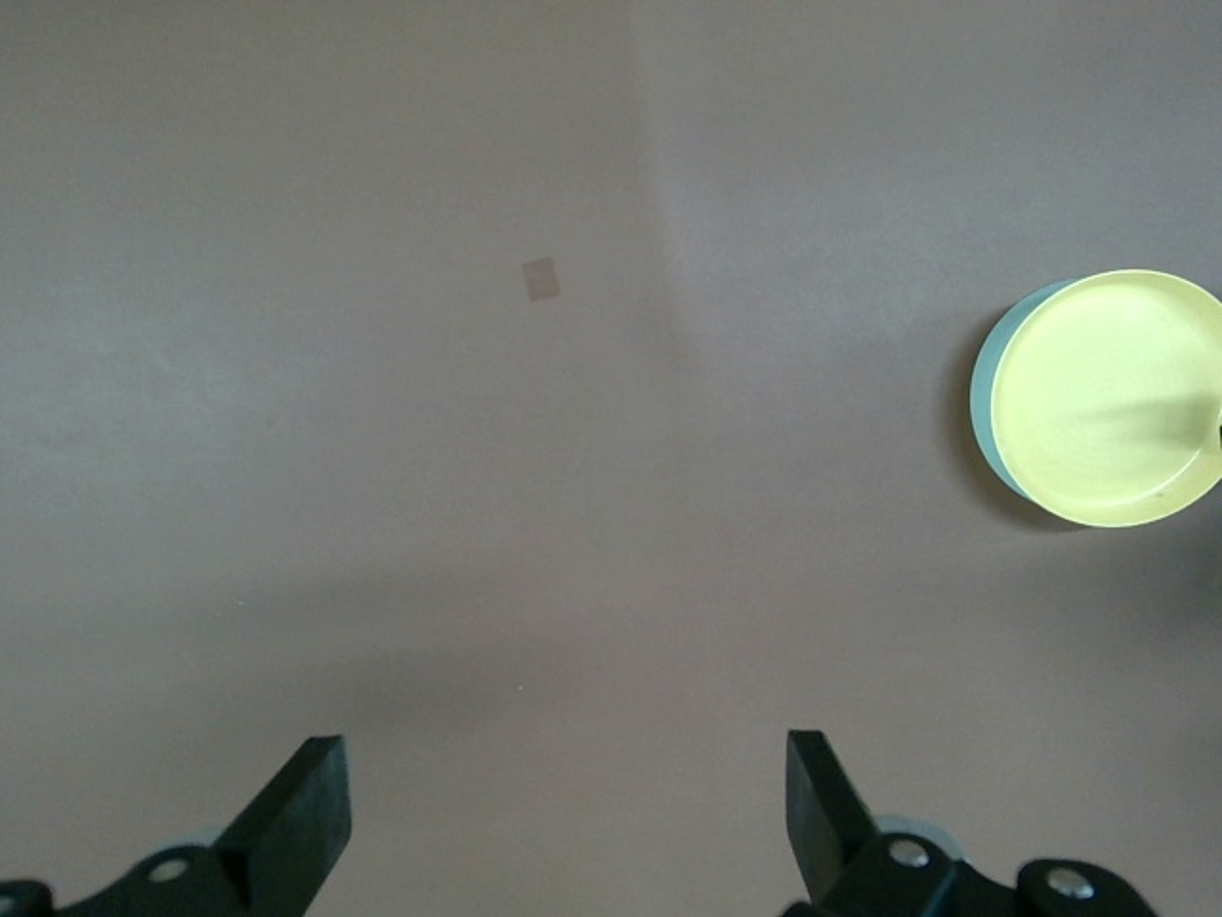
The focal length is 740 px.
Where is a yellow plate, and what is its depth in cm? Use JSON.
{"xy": [1110, 373], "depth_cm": 56.1}
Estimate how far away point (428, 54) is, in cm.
54.6
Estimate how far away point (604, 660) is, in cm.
58.1
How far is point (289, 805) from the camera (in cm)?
12.4
